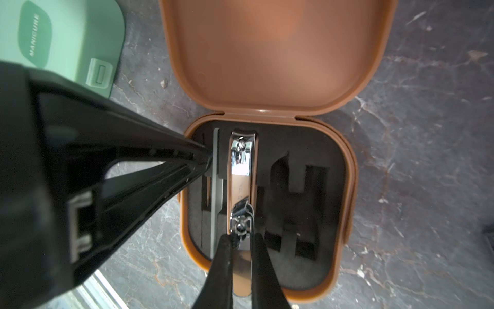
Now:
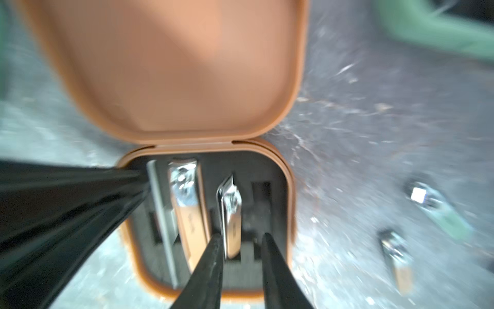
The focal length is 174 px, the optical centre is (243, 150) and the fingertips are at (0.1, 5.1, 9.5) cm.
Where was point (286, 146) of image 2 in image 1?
[345, 109]
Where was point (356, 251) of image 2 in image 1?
[449, 253]
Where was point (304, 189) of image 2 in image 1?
[368, 160]
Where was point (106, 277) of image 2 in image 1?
[162, 243]
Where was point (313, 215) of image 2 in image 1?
[382, 195]
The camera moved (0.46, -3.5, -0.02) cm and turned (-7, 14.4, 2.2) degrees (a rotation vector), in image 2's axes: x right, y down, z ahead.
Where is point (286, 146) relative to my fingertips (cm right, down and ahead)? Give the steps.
Same point in image 1: (345, 109)
Lens distortion: small
Corrected for the turn = (345, 109) rotated by (7, -14.4, -2.2) degrees = (293, 88)
Parallax in y = 88 - 146 = -58 px
Pixels from centre = 88 - 150 = -62 px
Depth = (focal length * move down - pixels from centre * move ahead) / parallax = (174 * (-3.5) - (-62) * (-0.02)) / (-58) = (-609 - 1.24) / (-58) = -610.24 / (-58) = 10.5 cm
Right of the camera = (x - centre x) * depth / focal length = (286 - 243) * 10.5 / 174 = 2.6 cm
Down from the camera = (y - centre y) * depth / focal length = (146 - 150) * 10.5 / 174 = -0.2 cm
From the fingertips = (right, down, depth) - fingertips = (2.6, -0.2, 10.5) - (0.1, 5.1, 9.5) = (2.5, -5.3, 1.0) cm
Between the fingers? no
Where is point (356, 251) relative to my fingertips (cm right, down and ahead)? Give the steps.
Same point in image 1: (449, 253)
Lens distortion: small
Corrected for the turn = (449, 253) rotated by (7, -14.4, -2.2) degrees = (362, 204)
Parallax in y = 204 - 251 = -47 px
Pixels from centre = 204 - 150 = 54 px
Depth = (focal length * move down - pixels from centre * move ahead) / parallax = (174 * (-3.5) - 54 * (-0.02)) / (-47) = (-609 - (-1.08)) / (-47) = -607.92 / (-47) = 12.9 cm
Right of the camera ~ 8.4 cm
Down from the camera ~ 7.0 cm
From the fingertips = (right, down, depth) - fingertips = (8.4, 7.0, 12.9) - (0.1, 5.1, 9.5) = (8.3, 1.9, 3.4) cm
Between the fingers? no
